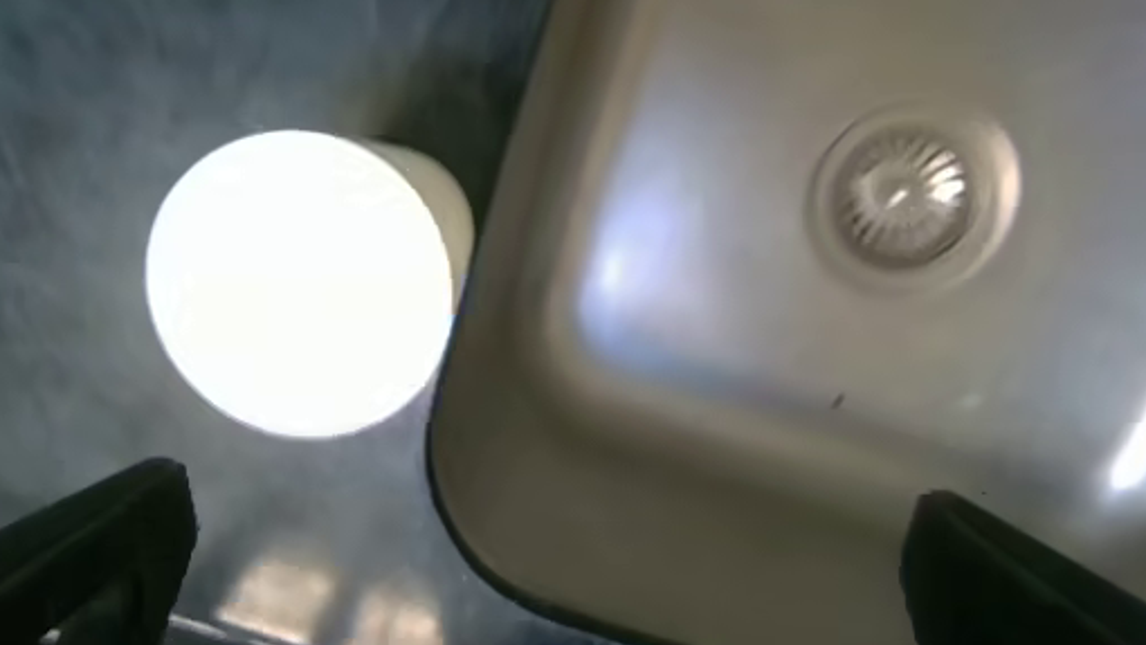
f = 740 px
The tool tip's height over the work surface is 171 millimetres.
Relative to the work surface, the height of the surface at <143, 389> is 0 millimetres.
